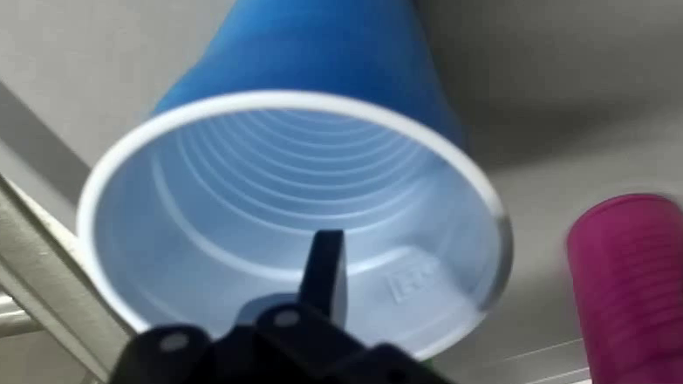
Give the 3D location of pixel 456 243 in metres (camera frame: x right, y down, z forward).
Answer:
(0.030, 0.013, 0.161)

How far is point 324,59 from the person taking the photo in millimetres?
123

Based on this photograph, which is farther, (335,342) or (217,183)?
(217,183)

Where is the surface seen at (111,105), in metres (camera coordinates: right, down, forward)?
(-0.090, -0.034, 0.260)

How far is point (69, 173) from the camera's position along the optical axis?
276mm

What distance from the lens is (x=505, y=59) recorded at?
24.0 cm

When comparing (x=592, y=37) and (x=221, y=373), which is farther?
(x=592, y=37)

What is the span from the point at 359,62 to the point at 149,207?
0.06 metres

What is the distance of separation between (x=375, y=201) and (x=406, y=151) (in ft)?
0.06

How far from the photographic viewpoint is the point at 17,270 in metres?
0.33

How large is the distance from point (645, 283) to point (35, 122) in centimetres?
25.0

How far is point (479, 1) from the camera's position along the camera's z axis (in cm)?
22.4

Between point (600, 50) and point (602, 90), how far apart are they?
0.02 meters

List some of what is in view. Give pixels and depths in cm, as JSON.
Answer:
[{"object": "magenta cup", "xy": [622, 284], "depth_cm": 25.2}, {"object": "blue cup", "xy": [322, 30], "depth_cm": 13.8}]

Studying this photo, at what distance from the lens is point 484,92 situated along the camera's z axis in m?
0.25

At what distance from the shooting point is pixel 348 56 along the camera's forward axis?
0.417 feet

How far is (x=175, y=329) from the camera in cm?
11.3

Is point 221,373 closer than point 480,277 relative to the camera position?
Yes
